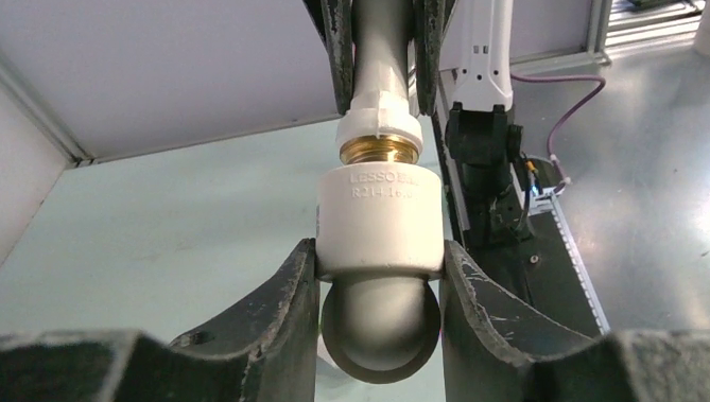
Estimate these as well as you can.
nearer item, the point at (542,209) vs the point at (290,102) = point at (542,209)
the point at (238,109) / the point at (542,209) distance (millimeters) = 609
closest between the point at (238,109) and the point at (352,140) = point at (352,140)
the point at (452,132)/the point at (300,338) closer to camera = point at (300,338)
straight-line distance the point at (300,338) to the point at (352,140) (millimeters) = 62
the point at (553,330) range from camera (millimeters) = 76
